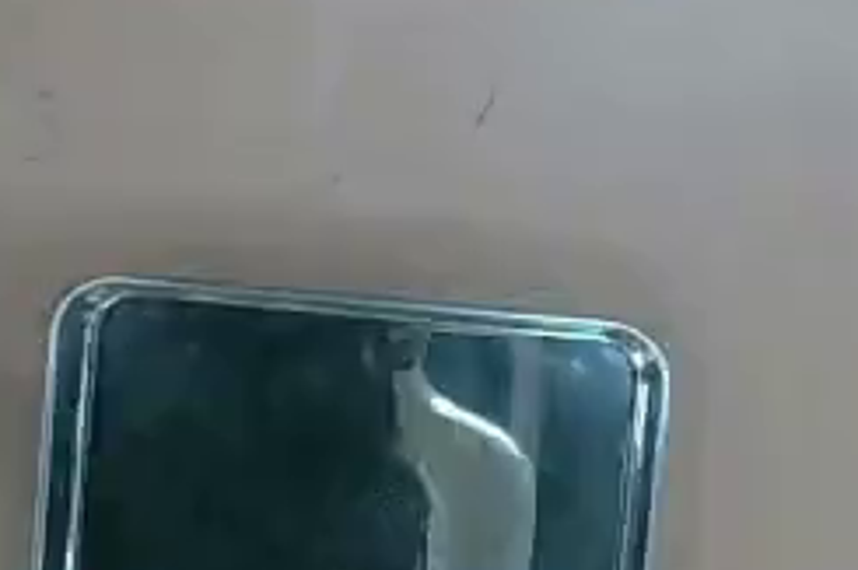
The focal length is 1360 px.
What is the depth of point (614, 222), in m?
0.590
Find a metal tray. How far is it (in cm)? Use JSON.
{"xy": [348, 522], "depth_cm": 58.6}
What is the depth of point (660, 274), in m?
0.590
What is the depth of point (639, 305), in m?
0.591
